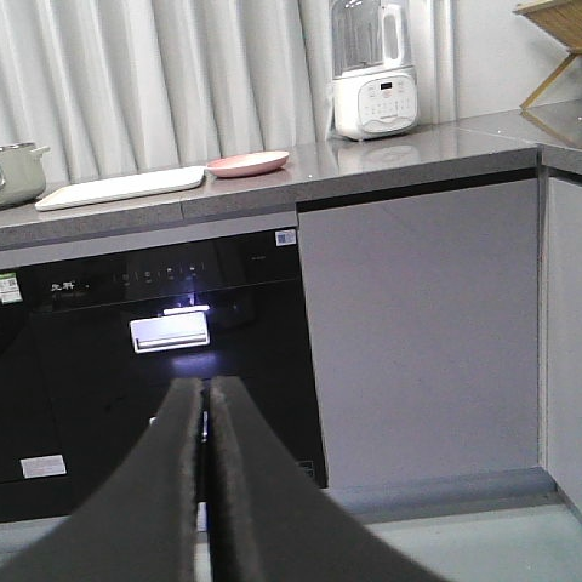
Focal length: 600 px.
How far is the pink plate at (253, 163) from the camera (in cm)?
133.8
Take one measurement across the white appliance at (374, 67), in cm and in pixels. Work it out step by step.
Real span ≈ 22.2 cm
Endpoints: (334, 70), (413, 66)
Span in pixels = √((413 − 334)² + (70 − 66)²) = 79 px
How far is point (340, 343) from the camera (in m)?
1.293
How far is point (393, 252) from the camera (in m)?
1.223
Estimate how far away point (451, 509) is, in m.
1.423
